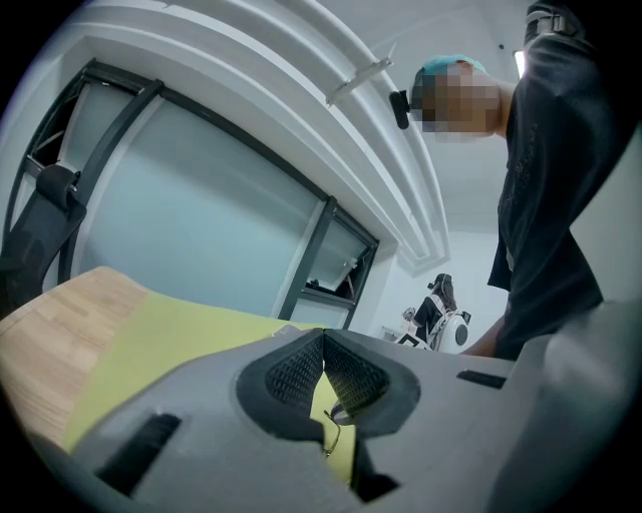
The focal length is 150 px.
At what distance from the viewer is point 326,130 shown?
856mm

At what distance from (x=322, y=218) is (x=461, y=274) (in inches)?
85.68

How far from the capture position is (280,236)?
1180 mm

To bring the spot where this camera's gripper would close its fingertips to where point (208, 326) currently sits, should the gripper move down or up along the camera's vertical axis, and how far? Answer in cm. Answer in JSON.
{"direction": "down", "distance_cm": 21.8}

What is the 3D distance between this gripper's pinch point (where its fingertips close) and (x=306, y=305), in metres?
1.35

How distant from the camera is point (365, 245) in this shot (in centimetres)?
193.3

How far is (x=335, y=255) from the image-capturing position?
1.73 metres

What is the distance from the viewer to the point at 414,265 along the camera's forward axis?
7.365 ft

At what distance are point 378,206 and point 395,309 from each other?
1510mm

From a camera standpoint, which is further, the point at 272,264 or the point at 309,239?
the point at 309,239

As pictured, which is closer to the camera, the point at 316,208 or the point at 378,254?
the point at 316,208

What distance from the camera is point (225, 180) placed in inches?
33.86

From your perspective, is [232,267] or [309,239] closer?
[232,267]

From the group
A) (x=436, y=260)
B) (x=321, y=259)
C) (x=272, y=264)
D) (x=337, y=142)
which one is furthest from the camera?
(x=436, y=260)

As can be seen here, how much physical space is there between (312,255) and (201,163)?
3.500 ft

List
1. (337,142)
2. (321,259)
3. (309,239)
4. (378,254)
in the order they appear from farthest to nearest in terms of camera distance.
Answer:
1. (378,254)
2. (321,259)
3. (309,239)
4. (337,142)

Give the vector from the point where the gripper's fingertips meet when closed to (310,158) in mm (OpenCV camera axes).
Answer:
(-80, -704, 820)

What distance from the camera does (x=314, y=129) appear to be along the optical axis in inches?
33.64

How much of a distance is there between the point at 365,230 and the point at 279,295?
116.3 centimetres

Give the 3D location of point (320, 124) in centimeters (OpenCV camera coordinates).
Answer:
(-0.4, -85.8, 82.1)

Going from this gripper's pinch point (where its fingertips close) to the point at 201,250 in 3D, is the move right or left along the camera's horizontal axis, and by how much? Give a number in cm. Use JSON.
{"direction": "left", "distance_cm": 79.3}

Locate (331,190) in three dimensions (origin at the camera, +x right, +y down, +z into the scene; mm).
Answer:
(89, -543, 1234)

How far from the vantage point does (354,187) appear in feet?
3.69

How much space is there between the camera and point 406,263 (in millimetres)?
2000

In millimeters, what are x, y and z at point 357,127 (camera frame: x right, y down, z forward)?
(226, -784, 762)

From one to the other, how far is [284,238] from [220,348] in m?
0.92

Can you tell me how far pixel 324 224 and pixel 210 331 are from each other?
3.621ft
